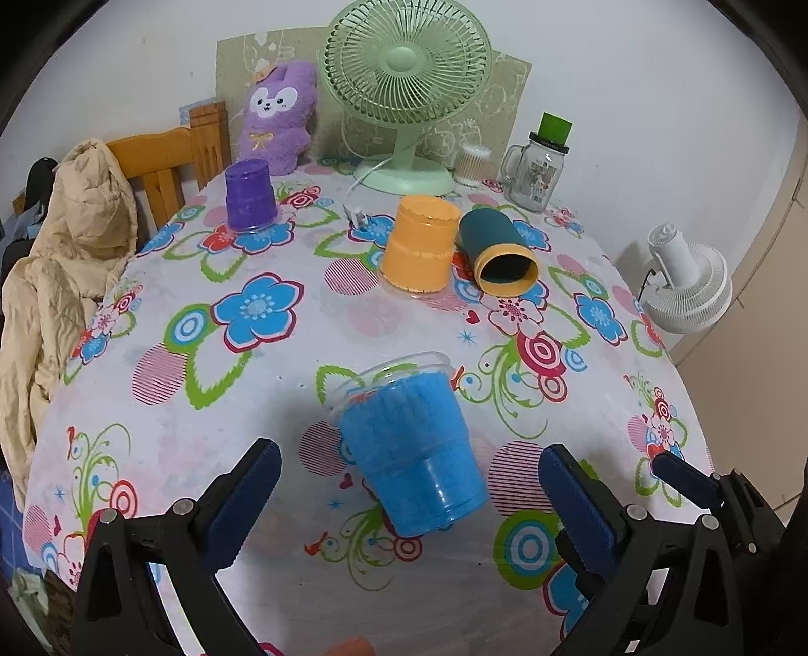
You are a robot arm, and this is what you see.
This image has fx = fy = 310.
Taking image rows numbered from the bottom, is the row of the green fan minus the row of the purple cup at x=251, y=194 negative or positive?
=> positive
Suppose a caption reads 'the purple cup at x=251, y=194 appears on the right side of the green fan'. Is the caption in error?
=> yes
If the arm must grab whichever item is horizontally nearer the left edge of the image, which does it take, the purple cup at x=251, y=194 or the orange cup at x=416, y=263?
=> the purple cup
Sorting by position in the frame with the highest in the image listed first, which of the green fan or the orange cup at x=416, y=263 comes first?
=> the green fan
